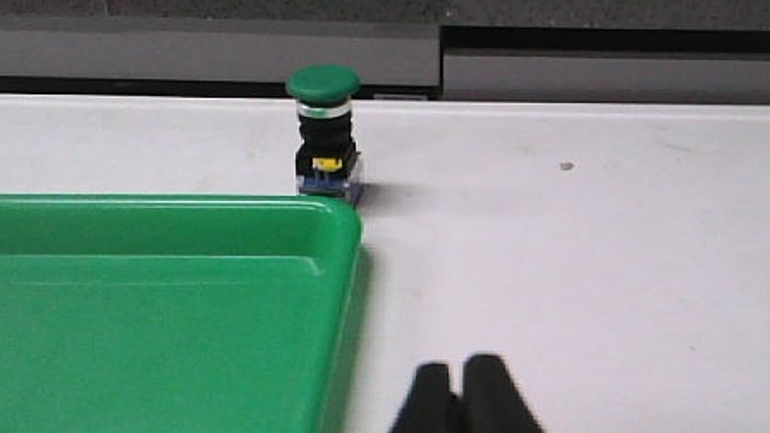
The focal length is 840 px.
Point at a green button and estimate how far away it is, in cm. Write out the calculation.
Position in the image: (327, 83)
Endpoints: (287, 85), (360, 85)
Size in pixels = 360 - 287 = 73 px
Physical size ≈ 3.7 cm
Distance = focal length * physical size / size in pixels = 840 * 3.7 / 73 = 42.6 cm
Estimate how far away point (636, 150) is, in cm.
53.5
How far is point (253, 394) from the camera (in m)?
0.351
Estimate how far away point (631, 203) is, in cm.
48.2
